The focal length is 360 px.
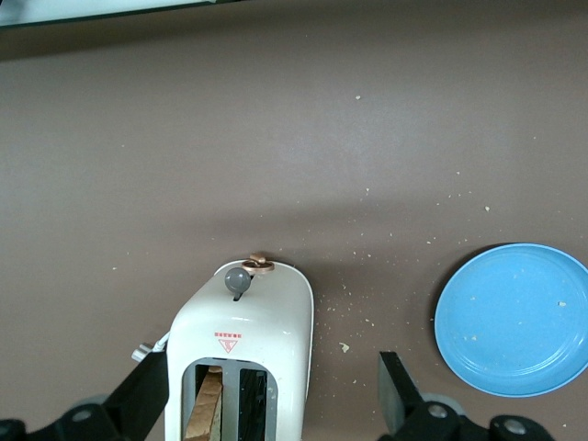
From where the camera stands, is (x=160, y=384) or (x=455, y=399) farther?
(x=455, y=399)

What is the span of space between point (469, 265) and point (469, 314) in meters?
0.07

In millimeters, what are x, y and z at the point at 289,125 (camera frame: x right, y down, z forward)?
(-9, -123, 442)

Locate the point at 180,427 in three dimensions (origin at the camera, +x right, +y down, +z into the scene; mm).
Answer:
(-110, 192, 333)

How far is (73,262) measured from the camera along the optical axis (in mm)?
490

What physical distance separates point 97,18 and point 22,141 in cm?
18.9

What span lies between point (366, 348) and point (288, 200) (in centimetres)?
22.4

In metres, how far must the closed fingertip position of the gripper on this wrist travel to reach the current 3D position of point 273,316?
0.15

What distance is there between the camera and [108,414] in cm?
10.6

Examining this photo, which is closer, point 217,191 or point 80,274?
point 217,191

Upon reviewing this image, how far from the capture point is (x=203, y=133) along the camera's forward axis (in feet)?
1.48

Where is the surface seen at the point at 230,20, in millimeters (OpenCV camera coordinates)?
(-81, -247, 429)

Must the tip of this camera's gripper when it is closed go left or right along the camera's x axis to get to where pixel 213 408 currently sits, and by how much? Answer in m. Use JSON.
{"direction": "left", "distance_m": 0.061}

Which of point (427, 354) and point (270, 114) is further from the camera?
point (427, 354)

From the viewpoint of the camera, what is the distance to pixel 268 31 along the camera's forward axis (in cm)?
42.7

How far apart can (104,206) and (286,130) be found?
10.38 inches

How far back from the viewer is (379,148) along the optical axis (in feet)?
1.44

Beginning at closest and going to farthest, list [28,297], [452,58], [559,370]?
[452,58], [559,370], [28,297]

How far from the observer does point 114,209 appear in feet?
1.56

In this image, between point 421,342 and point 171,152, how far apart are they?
1.347 ft

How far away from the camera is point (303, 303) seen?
15.36 inches

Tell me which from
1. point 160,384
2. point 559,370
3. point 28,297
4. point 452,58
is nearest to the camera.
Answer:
point 160,384

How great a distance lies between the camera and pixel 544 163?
0.42m

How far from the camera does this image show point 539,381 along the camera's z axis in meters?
0.45

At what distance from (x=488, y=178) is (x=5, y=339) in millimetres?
701

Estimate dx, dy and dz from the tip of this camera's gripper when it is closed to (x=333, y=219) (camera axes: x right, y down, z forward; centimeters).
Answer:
(5.7, -6.9, 29.0)

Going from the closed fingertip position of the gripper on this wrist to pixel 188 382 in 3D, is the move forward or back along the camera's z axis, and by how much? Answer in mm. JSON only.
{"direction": "forward", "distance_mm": 164}
